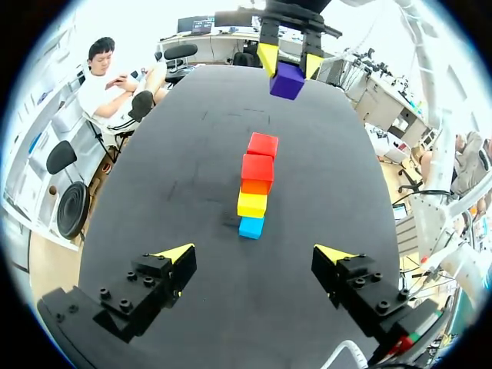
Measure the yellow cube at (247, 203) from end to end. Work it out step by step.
True size ≈ 3.1 cm
Endpoints: (237, 202), (266, 207)
Size in pixels = √((266 - 237)² + (207 - 202)²) = 29 px
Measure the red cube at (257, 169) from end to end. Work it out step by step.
True size ≈ 4.0 cm
Endpoints: (255, 193), (259, 155)
Size in pixels = √((259 - 255)² + (193 - 155)²) = 38 px
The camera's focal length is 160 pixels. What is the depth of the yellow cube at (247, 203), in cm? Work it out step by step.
Depth = focal length × true size / size in pixels = 160 × 3.1 / 29 = 17.1 cm
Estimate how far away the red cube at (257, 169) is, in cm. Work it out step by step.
Depth = focal length × true size / size in pixels = 160 × 4.0 / 38 = 16.8 cm
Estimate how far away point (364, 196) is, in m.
0.304
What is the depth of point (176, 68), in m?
1.100
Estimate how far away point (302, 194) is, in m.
0.288
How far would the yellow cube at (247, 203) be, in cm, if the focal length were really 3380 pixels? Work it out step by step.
Depth = focal length × true size / size in pixels = 3380 × 3.1 / 29 = 361.3 cm
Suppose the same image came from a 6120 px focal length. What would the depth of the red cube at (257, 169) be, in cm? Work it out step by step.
Depth = focal length × true size / size in pixels = 6120 × 4.0 / 38 = 644.2 cm
